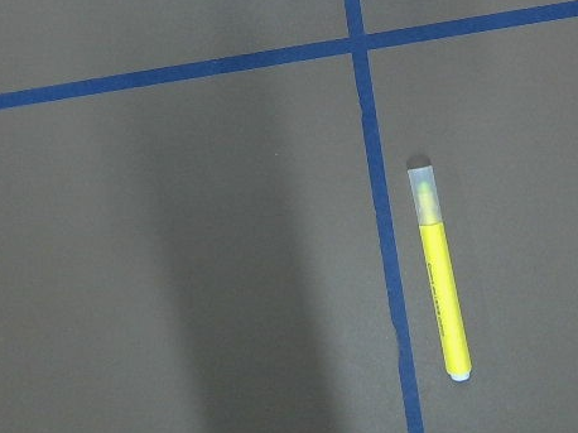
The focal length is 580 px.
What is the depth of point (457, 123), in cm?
37.2
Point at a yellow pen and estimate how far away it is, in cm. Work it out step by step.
Pixel: (424, 186)
Endpoints: (420, 168), (461, 380)
Size in pixels = √((461 − 420)² + (380 − 168)²) = 216 px
Actual size ≈ 13.3 cm
Depth = focal length × actual size / size in pixels = 580 × 13.3 / 216 = 35.7 cm
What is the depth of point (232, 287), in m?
0.380
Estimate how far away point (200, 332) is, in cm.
38.1
